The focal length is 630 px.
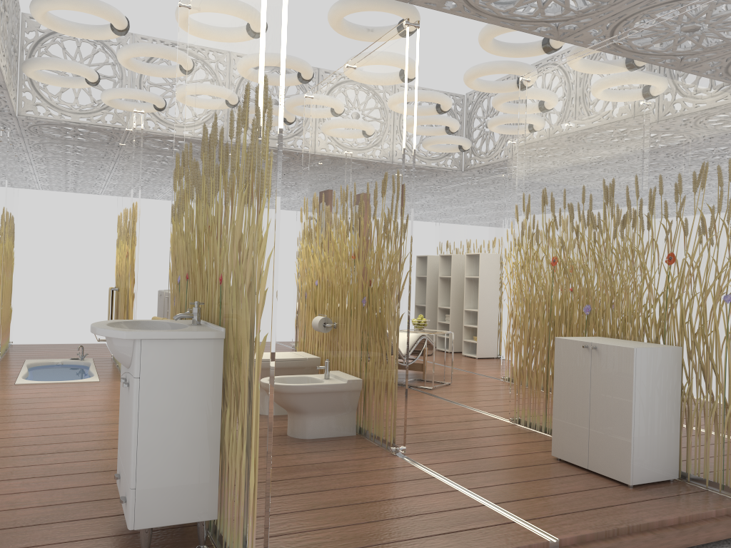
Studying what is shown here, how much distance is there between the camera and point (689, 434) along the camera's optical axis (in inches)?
133

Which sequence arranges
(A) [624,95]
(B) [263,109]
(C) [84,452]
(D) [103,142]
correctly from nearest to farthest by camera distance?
(B) [263,109], (C) [84,452], (A) [624,95], (D) [103,142]

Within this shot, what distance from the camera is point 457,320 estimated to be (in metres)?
9.46

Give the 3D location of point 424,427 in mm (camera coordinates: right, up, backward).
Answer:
(420, -1093, -4519)

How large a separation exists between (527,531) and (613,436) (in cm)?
99

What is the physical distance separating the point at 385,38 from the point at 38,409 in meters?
3.62

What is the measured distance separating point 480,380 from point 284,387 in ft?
11.0

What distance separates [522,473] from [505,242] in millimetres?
3726

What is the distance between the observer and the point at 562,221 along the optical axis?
14.1 feet

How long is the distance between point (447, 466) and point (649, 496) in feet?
3.39

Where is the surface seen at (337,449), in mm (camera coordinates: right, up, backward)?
(-171, -1065, -3848)

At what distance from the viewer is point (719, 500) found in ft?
10.3

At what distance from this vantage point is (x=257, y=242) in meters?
2.03

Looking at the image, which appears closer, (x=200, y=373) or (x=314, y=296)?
(x=200, y=373)

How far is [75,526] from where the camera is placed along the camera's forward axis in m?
2.55

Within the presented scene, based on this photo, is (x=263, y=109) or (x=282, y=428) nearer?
(x=263, y=109)

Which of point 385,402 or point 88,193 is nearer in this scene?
point 385,402

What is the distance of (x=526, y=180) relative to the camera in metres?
4.66

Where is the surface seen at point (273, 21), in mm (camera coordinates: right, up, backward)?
(-312, 858, -2152)

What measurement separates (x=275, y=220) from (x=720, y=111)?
2548mm

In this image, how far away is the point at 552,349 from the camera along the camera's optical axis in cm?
434

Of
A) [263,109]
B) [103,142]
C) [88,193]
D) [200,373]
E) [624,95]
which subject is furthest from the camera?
[88,193]

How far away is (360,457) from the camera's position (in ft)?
12.1
